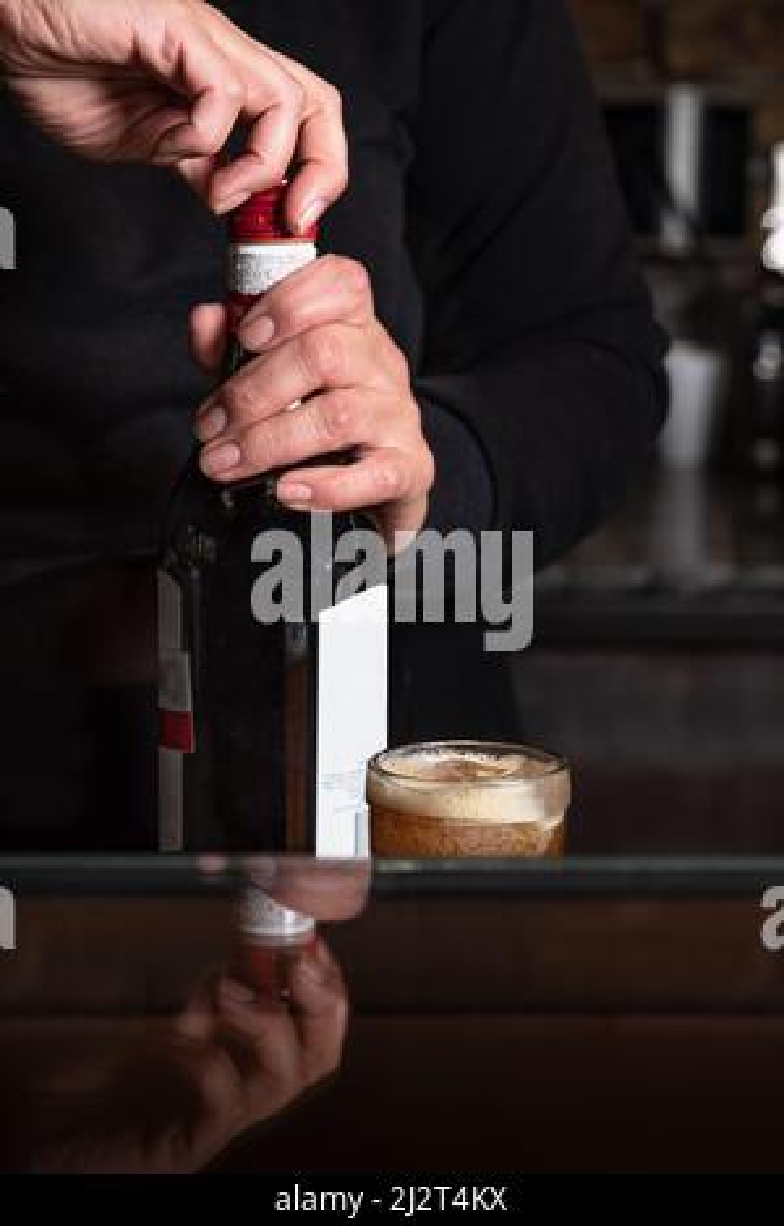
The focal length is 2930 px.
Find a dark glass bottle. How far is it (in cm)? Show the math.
Location: (249, 670)
Endpoints: (249, 205), (270, 848)
Apparent size = √((270 − 249)² + (848 − 205)²) = 643 px
Physical size ≈ 25.5 cm
Distance = focal length × physical size / apparent size = 2930 × 25.5 / 643 = 116.2 cm
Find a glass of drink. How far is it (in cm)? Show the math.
Location: (469, 801)
Endpoints: (369, 801), (568, 801)
Apparent size = 568 − 369 = 199 px
Physical size ≈ 7.4 cm
Distance = focal length × physical size / apparent size = 2930 × 7.4 / 199 = 109.0 cm
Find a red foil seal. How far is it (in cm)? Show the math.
Location: (267, 220)
Endpoints: (231, 215), (317, 228)
Apparent size = √((317 − 231)² + (228 − 215)²) = 87 px
Physical size ≈ 3.2 cm
Distance = focal length × physical size / apparent size = 2930 × 3.2 / 87 = 107.8 cm
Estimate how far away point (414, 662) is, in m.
1.459
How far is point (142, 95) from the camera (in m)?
1.229
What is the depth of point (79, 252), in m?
1.506
